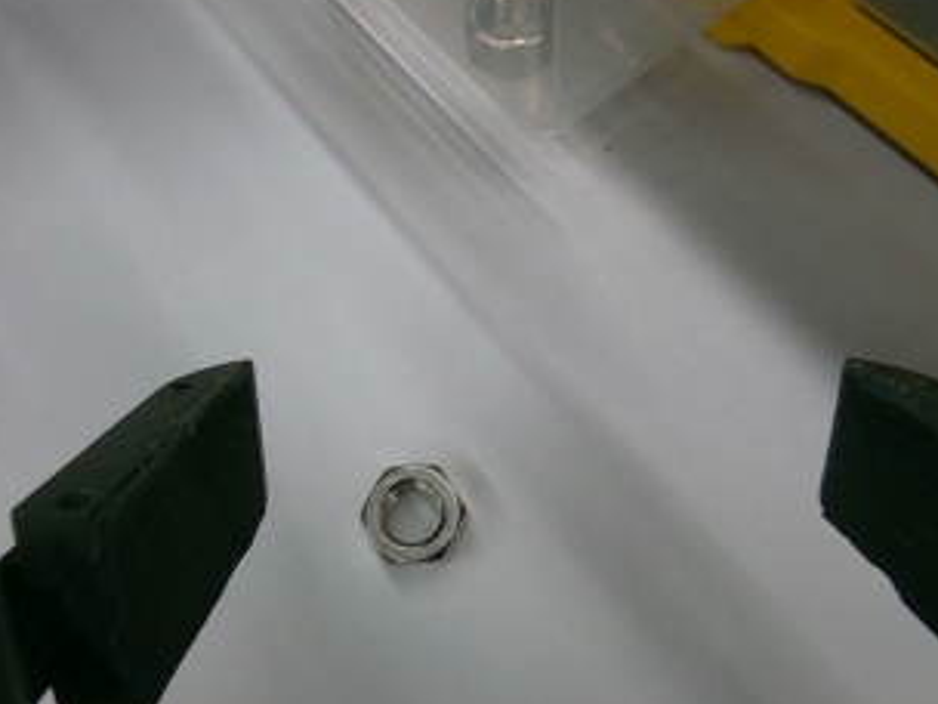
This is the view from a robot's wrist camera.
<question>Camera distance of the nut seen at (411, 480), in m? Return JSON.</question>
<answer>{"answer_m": 0.158}</answer>
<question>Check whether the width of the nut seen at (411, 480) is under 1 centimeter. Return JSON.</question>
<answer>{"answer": false}</answer>
